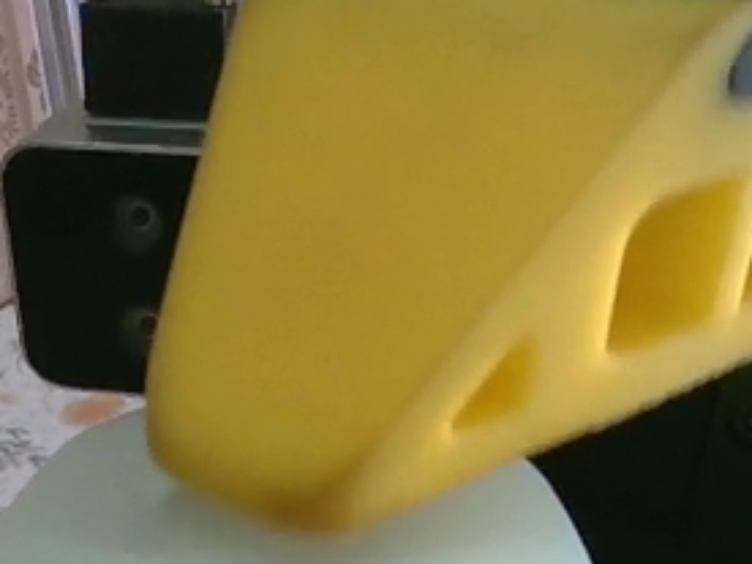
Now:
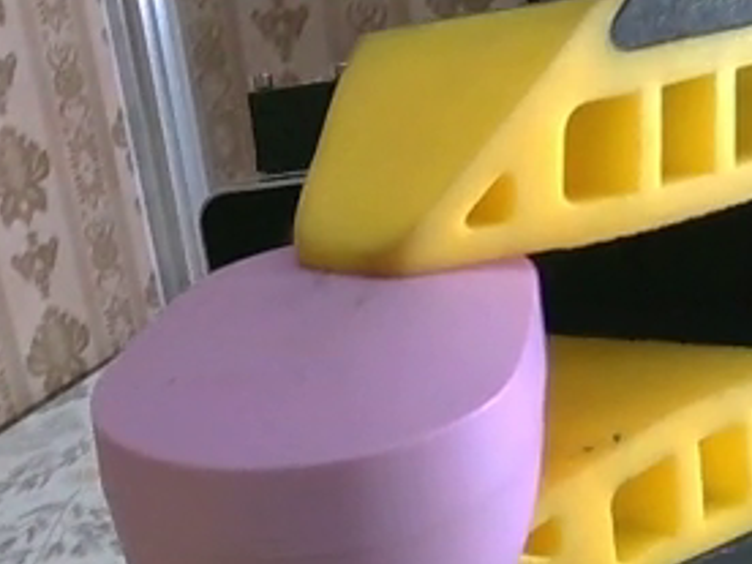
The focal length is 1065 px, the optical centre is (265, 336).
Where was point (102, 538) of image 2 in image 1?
[20, 454]
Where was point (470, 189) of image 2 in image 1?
moved
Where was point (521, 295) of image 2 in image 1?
moved
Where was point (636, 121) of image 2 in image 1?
moved
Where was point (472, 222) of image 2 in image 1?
moved
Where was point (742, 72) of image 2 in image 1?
moved
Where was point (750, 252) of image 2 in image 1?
hidden
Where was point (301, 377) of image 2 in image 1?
moved
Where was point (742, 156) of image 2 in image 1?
moved
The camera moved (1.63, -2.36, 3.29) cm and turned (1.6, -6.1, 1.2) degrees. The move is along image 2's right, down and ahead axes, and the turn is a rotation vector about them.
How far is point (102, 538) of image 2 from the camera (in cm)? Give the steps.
In image 1: (20, 454)
Lens distortion: small
Corrected for the turn = (20, 454) rotated by (-1.6, 6.1, -1.2) degrees = (139, 486)
Disparity in y = 486 − 538 = -52 px
Pixels from centre = 486 − 336 = 150 px
Depth = (focal length × move down − pixels from centre × move ahead) ÷ disparity = (1065 × (-2.36) − 150 × 3.29) ÷ (-52) = (-2513.4 − 493.5) ÷ (-52) = -3006.9 ÷ (-52) = 57.8 cm
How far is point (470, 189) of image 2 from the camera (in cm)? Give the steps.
In image 1: it moved, so can't triangulate
Depth by eye ≈ 10.5 cm
